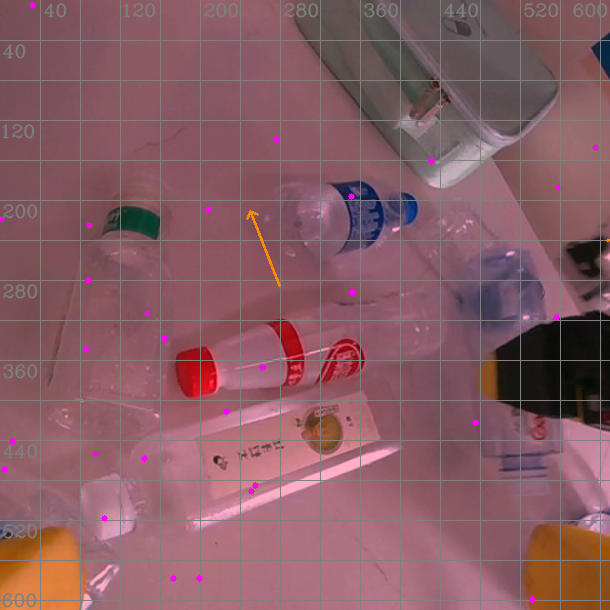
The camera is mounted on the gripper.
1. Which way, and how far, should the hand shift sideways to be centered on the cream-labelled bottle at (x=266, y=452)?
Left: 18 mm
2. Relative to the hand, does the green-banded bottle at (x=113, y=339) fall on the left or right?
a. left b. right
a. left
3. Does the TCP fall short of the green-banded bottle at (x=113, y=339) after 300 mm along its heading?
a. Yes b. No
b. No
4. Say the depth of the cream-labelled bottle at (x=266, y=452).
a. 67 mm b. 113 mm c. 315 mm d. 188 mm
c. 315 mm
